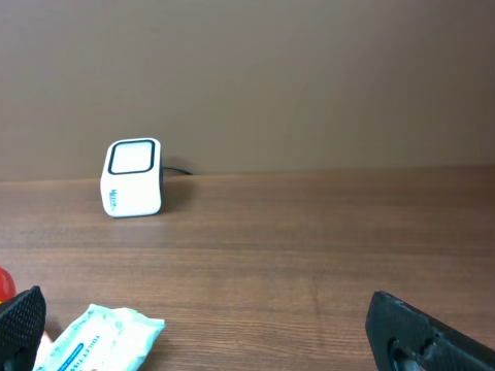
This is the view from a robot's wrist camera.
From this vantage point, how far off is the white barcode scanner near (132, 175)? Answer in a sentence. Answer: In camera coordinates, the white barcode scanner near (132, 175) has a depth of 51 cm.
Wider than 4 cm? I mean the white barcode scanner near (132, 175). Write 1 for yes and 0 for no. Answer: 1
